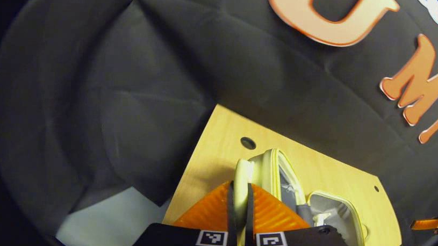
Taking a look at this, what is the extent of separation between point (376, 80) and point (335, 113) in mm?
205

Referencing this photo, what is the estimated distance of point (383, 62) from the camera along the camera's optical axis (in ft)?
1.026

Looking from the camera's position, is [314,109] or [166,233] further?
[314,109]

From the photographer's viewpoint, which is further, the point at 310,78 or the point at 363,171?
the point at 363,171

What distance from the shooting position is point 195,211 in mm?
90

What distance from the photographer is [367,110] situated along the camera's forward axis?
1.467 ft

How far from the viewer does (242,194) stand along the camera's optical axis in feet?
0.377

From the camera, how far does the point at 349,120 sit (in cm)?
49.6

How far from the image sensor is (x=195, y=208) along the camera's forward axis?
9.5 centimetres

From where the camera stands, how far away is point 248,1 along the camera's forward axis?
1.153 ft

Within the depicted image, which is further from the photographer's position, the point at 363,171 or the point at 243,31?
the point at 363,171

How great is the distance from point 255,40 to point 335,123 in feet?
1.438

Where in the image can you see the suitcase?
(269,174)

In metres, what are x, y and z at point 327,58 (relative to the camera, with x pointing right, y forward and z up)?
(0.322, 0.405, 0.220)

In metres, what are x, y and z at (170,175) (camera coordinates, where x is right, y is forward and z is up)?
(-0.243, 0.789, -0.294)

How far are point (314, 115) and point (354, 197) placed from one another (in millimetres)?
491

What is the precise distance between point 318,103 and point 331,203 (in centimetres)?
38.1

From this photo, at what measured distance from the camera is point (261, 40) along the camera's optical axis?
0.437 metres

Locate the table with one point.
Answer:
[323,170]
